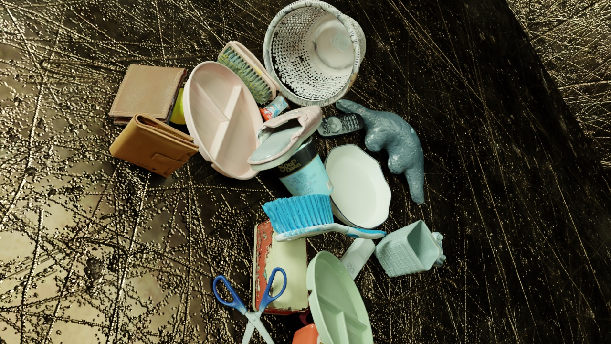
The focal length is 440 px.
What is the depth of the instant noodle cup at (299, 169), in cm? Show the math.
Edges: (305, 141), (328, 195)
Actual span ≈ 12.1 cm
Span in pixels = √((328 − 305)² + (195 − 141)²) = 59 px
Distance = focal length × actual span ÷ span in pixels = 440 × 12.1 ÷ 59 = 90.2 cm
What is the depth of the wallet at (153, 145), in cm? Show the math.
Edges: (122, 131), (186, 163)
Actual span ≈ 11.3 cm
Span in pixels = √((186 − 122)² + (163 − 131)²) = 72 px
Distance = focal length × actual span ÷ span in pixels = 440 × 11.3 ÷ 72 = 69.1 cm
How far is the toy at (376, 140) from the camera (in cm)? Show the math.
Edges: (336, 101), (424, 200)
Actual span ≈ 34.7 cm
Span in pixels = √((424 − 336)² + (200 − 101)²) = 132 px
Distance = focal length × actual span ÷ span in pixels = 440 × 34.7 ÷ 132 = 115.7 cm
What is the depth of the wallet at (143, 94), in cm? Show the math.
Edges: (113, 122), (185, 69)
Actual span ≈ 15.3 cm
Span in pixels = √((185 − 113)² + (122 − 69)²) = 89 px
Distance = focal length × actual span ÷ span in pixels = 440 × 15.3 ÷ 89 = 75.6 cm
